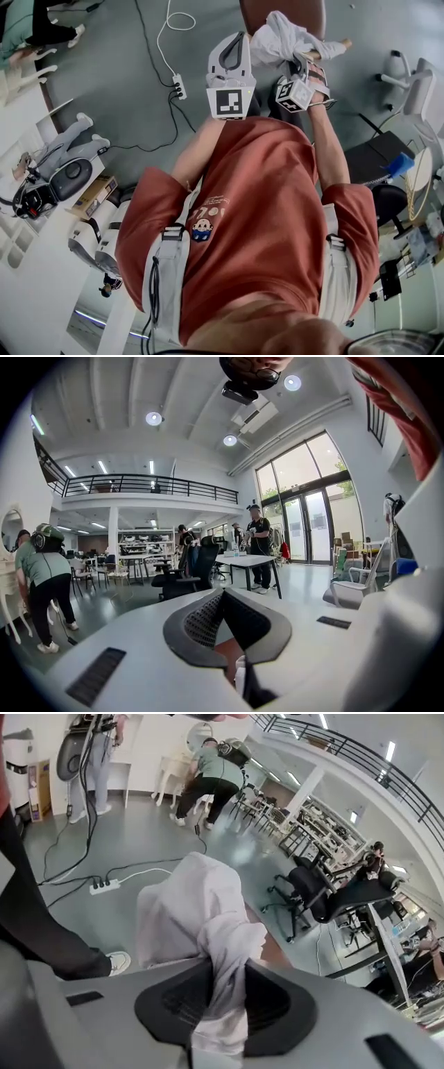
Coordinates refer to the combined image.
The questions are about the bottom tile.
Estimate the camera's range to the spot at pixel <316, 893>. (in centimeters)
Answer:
Estimated at 86.5 centimeters.
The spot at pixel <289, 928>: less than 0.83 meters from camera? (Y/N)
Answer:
N
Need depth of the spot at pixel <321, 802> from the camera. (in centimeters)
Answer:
Its depth is about 258.8 centimeters.
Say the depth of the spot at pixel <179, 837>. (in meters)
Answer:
Estimated at 1.507 meters.
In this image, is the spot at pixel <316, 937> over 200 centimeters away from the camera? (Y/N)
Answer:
N
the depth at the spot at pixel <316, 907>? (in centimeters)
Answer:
Roughly 97.0 centimeters.
